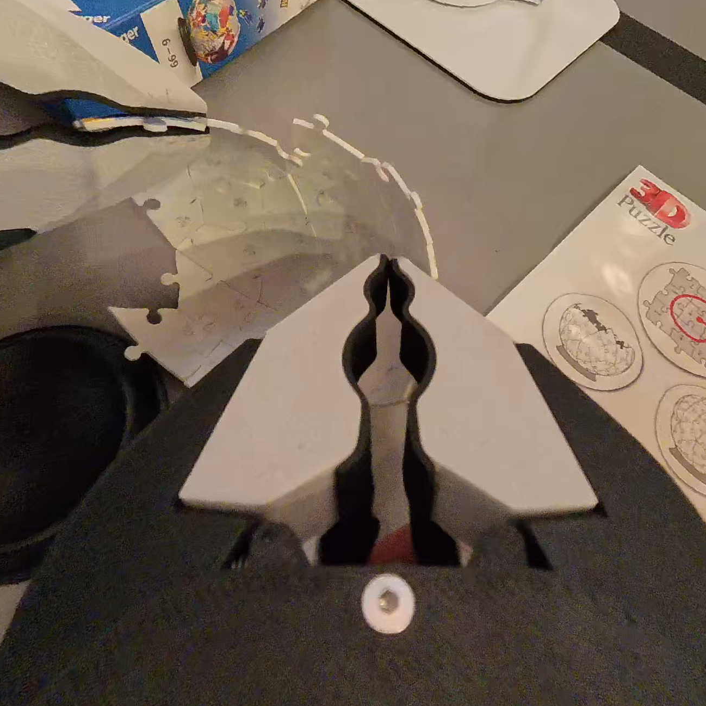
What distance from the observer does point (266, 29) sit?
0.253 meters

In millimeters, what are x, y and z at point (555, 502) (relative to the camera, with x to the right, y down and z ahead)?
(30, 22, 65)

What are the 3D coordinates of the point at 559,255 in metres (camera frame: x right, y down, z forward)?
(0.111, -0.052, 0.218)

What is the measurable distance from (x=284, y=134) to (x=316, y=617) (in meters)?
0.240

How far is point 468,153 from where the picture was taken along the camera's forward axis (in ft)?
0.781

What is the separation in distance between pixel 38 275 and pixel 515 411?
21.2 cm

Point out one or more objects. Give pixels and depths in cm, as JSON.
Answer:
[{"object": "black round stand", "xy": [7, 447], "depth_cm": 16.7}, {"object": "instruction sheet", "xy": [666, 324], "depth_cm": 20.8}]

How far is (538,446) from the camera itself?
0.073 meters

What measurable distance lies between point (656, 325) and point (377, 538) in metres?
0.169

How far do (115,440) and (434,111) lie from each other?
0.773 ft

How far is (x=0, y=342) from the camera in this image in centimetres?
18.2

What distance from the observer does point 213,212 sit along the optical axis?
0.576 ft

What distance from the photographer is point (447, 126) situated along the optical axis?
0.244 meters

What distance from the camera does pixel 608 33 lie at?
28.2 centimetres

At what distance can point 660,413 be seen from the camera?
0.193 m
